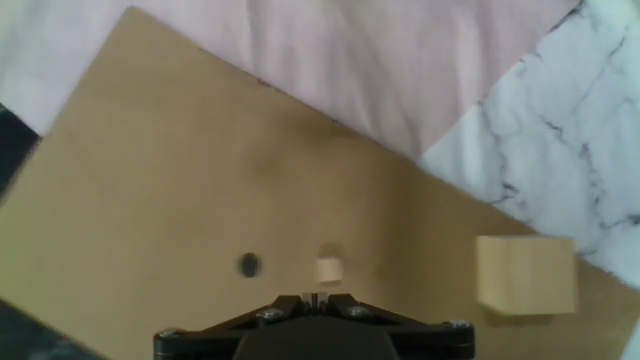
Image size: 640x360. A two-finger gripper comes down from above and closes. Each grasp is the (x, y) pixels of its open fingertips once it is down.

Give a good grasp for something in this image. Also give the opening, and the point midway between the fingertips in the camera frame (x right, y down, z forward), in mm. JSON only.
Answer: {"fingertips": [[306, 268], [350, 267]], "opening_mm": 41, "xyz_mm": [5, 85, 417]}

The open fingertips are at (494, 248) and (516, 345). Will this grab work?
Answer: No

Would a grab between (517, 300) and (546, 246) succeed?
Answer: No

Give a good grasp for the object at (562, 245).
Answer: [[517, 322], [529, 220]]

